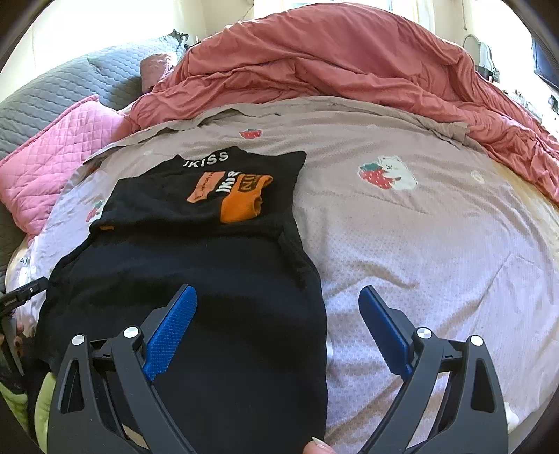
Let me know the depth of the small black garment @ (195, 265). Answer in a sentence.
Looking through the camera, the small black garment @ (195, 265) is about 218 mm away.
Which would the camera see as farther away: the bed sheet @ (419, 251) or the crumpled red duvet @ (349, 59)? Answer in a sentence.
Depth comparison of the bed sheet @ (419, 251) and the crumpled red duvet @ (349, 59): the farther is the crumpled red duvet.
Point (218, 399) is how far from the camera? Tell me briefly.
The camera sees point (218, 399) at a depth of 122 mm.
From where the camera stands, is point (141, 195) or point (268, 226) closer? Answer in a sentence.
Comparing point (141, 195) and point (268, 226), the smaller distance from the camera belongs to point (268, 226).
distance camera point (280, 139)
Tell me briefly.
Point (280, 139) appears at a camera distance of 408 mm.
Which is the more faraway one, point (385, 128) or point (412, 391)? Answer in a sentence.
Out of point (385, 128) and point (412, 391), the one further from the camera is point (385, 128).
what is distance of point (448, 320) to the camera
Tell me briefly.
Point (448, 320) lies at roughly 138 mm from the camera.
